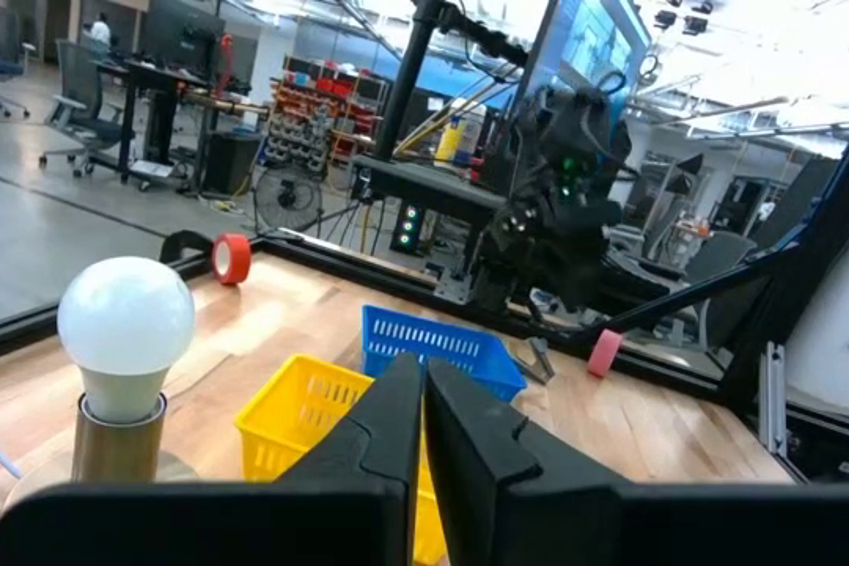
> Tell me how wide the light bulb at (x=124, y=313) is.
approx. 5.1 centimeters
> Looking at this photo, what's the depth of the red tape roll at (x=233, y=252)?
approx. 64.1 centimeters
> Camera distance of the light bulb at (x=124, y=313)?
approx. 20.8 centimeters
